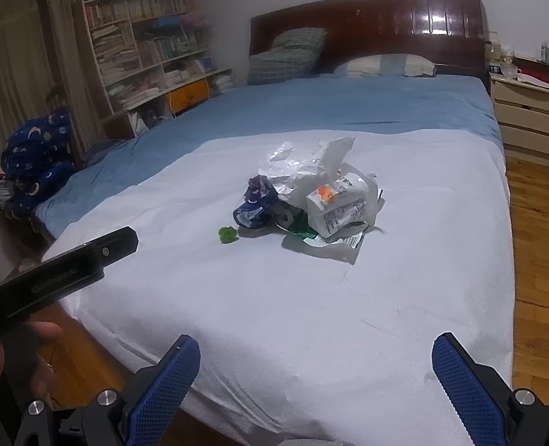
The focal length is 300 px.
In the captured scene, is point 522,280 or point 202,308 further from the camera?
point 522,280

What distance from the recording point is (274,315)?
259 mm

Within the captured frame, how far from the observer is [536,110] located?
1.14m

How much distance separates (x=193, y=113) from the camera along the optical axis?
68.60 inches

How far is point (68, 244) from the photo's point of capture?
21.36 inches

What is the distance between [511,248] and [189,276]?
16.41 inches

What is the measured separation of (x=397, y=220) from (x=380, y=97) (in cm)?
89.0

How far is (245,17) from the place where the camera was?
2.37m

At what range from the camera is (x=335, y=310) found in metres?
0.25

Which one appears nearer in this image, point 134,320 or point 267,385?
point 267,385

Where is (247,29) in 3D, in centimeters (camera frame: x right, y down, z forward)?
(-32.7, -190.6, 242.9)

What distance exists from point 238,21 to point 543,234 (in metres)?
3.00

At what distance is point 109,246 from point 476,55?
215.4cm

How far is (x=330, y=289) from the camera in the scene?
0.27 meters

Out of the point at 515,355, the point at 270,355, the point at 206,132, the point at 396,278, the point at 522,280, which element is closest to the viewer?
the point at 270,355

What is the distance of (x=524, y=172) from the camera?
122.3 cm

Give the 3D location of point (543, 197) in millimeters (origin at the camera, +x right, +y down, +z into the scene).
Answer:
(1343, -183, 1021)

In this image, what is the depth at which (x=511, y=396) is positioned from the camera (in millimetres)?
50

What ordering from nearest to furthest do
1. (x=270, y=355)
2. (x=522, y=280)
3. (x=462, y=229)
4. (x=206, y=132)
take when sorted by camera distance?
(x=270, y=355), (x=462, y=229), (x=522, y=280), (x=206, y=132)

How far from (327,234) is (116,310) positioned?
0.28m

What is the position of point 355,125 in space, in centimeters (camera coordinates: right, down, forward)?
(22.0, -28.4, 78.3)

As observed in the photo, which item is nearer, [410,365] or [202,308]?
[410,365]

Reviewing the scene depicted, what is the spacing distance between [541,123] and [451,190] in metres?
1.65
